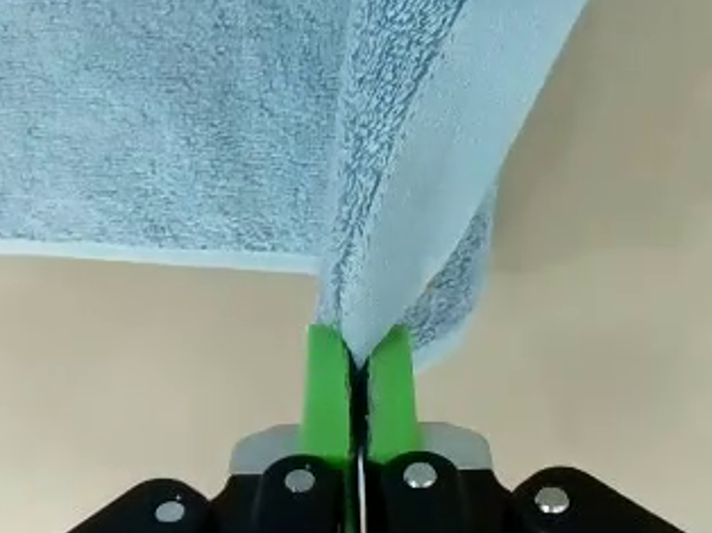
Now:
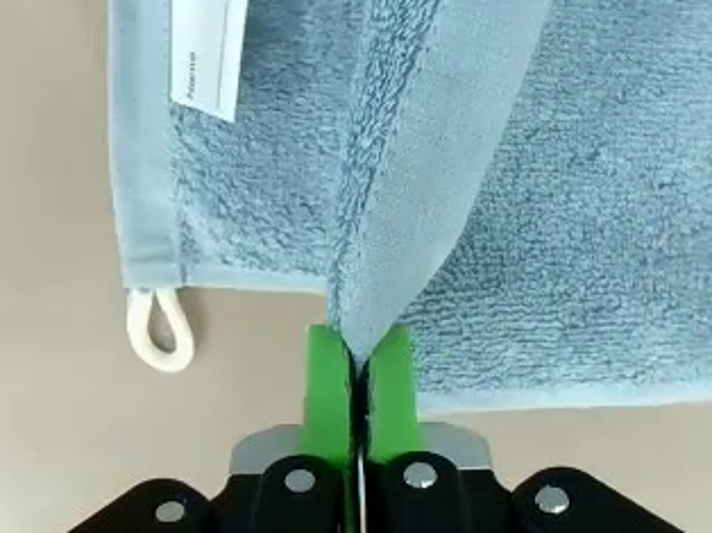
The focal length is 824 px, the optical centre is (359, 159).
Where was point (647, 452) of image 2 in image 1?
[299, 384]
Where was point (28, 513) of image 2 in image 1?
out of view
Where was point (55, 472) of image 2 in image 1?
out of view
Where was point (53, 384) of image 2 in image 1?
out of view
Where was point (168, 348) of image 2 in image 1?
out of view
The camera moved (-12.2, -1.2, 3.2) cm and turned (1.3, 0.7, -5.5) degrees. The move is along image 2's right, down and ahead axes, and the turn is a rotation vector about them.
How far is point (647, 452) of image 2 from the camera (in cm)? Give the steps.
In image 1: (299, 384)
Lens distortion: too large to triangulate
Estimated depth ≈ 23.7 cm
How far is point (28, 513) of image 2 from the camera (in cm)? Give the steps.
In image 1: out of view, so can't triangulate
Estimated depth ≈ 28.5 cm
